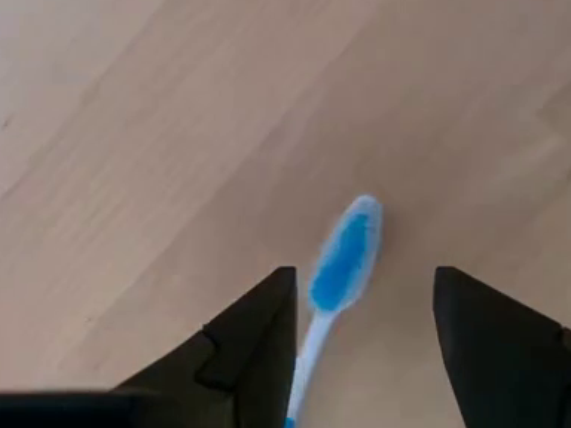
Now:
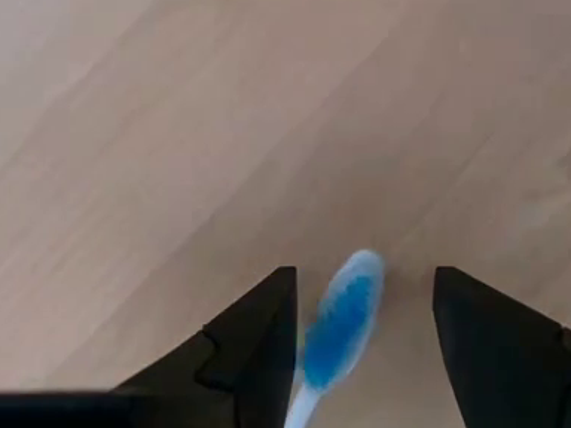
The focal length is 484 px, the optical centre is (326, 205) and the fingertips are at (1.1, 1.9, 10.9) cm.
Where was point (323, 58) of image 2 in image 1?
[327, 30]
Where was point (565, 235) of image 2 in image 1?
[545, 177]
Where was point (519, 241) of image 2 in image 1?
[504, 184]
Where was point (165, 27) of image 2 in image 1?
[186, 10]
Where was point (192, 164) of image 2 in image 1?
[215, 130]
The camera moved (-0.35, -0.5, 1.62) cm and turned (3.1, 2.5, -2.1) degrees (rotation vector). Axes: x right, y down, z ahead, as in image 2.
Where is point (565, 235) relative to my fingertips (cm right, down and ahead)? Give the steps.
In image 1: (545, 177)
Lens distortion: small
Corrected for the turn = (545, 177) rotated by (-3.1, -2.5, 2.1) degrees = (520, 211)
Disparity in x = 520 - 565 = -45 px
Pixels from centre = 520 - 326 = 194 px
Depth = (focal length · move right - pixels from centre · move ahead) / disparity = (484 · (-0.35) - 194 · 1.62) / (-45) = (-169.4 - 314.28) / (-45) = -483.68 / (-45) = 10.7 cm
Right of the camera = (x - centre x) · depth / focal length = (565 - 326) · 10.7 / 484 = 5.3 cm
Down from the camera = (y - centre y) · depth / focal length = (235 - 205) · 10.7 / 484 = 0.7 cm
Offset = (right, down, depth) - fingertips = (5.3, 0.7, 10.7) - (1.1, 1.9, 10.9) = (4.2, -1.2, -0.2) cm
Is that point where the fingertips would close? maybe
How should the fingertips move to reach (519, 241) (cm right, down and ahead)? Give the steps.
In image 1: (504, 184)
Lens distortion: small
Corrected for the turn = (504, 184) rotated by (-3.1, -2.5, 2.1) degrees = (480, 216)
Disparity in x = 480 - 519 = -39 px
Pixels from centre = 480 - 326 = 154 px
Depth = (focal length · move right - pixels from centre · move ahead) / disparity = (484 · (-0.35) - 154 · 1.62) / (-39) = (-169.4 - 249.48) / (-39) = -418.88 / (-39) = 10.7 cm
Right of the camera = (x - centre x) · depth / focal length = (519 - 326) · 10.7 / 484 = 4.3 cm
Down from the camera = (y - centre y) · depth / focal length = (241 - 205) · 10.7 / 484 = 0.8 cm
Offset = (right, down, depth) - fingertips = (4.3, 0.8, 10.7) - (1.1, 1.9, 10.9) = (3.2, -1.1, -0.2) cm
Is that point where the fingertips would close? maybe
